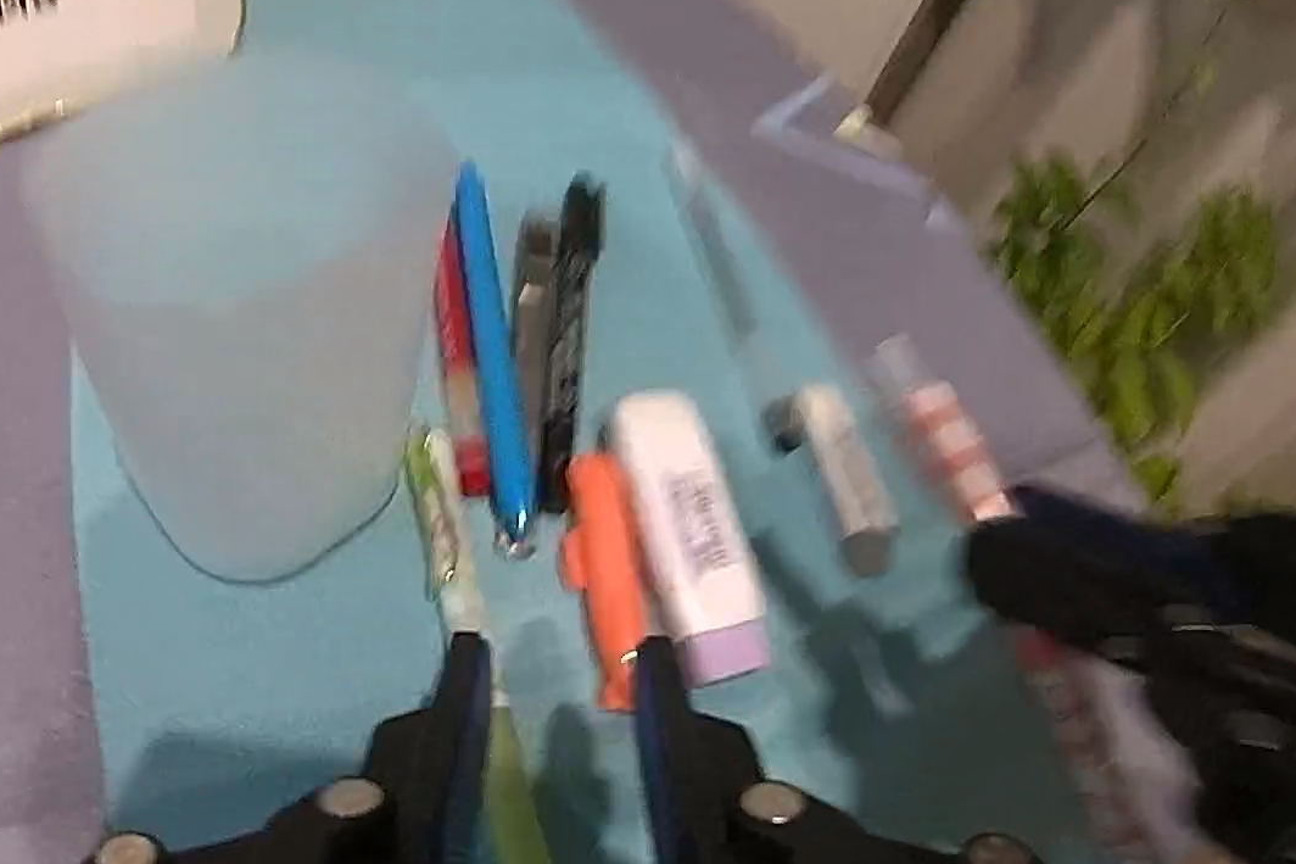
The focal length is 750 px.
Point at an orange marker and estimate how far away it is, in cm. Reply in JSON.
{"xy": [598, 551], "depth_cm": 18.3}
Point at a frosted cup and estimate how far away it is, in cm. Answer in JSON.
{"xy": [273, 347], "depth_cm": 10.1}
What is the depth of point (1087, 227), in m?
0.486
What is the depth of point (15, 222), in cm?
19.7
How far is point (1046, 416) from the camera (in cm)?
28.3
